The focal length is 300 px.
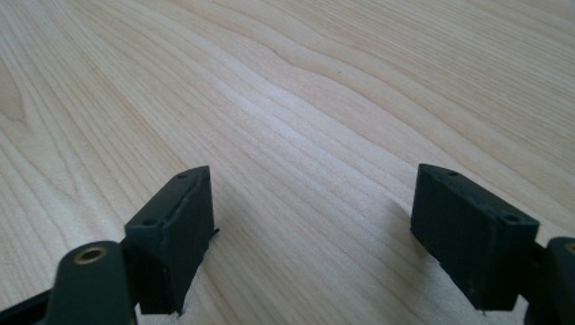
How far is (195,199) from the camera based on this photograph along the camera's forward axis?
76 millimetres

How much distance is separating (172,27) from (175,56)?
0.077 feet

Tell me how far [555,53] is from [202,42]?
0.18 meters

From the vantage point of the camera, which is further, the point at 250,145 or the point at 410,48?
the point at 410,48

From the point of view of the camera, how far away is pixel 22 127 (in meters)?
0.13

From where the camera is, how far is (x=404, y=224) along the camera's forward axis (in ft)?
0.35

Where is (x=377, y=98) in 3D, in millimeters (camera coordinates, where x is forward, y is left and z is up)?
(134, -41, 29)

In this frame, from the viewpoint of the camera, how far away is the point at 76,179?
0.12m

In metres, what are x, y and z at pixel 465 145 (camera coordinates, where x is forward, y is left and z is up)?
(0.121, -0.074, 0.007)

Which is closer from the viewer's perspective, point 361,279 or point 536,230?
point 536,230

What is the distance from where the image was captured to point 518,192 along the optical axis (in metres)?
0.11

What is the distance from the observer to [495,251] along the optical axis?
6.0 centimetres

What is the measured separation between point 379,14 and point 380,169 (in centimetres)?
10.0

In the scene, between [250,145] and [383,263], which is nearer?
[383,263]

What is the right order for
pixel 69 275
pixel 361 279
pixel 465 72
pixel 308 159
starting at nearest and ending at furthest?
1. pixel 69 275
2. pixel 361 279
3. pixel 308 159
4. pixel 465 72

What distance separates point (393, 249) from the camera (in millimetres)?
101

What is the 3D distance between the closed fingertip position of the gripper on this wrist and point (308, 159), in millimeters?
10

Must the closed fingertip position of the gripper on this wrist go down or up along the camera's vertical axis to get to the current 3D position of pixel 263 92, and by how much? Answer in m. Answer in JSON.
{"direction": "up", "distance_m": 0.039}

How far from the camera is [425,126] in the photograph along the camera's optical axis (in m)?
0.13

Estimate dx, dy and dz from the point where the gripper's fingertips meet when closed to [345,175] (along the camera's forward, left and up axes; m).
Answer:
(0.003, -0.014, 0.001)

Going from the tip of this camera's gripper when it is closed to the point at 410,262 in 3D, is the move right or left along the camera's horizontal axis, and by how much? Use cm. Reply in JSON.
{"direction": "right", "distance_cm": 3.3}

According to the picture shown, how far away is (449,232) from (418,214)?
20 millimetres

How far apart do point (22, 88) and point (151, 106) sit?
0.07 m

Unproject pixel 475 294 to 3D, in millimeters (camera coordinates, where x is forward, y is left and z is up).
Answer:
(65, -42, -30)

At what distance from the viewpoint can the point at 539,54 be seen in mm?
147

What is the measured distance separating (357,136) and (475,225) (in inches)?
2.58

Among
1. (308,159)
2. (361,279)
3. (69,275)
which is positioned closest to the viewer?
(69,275)
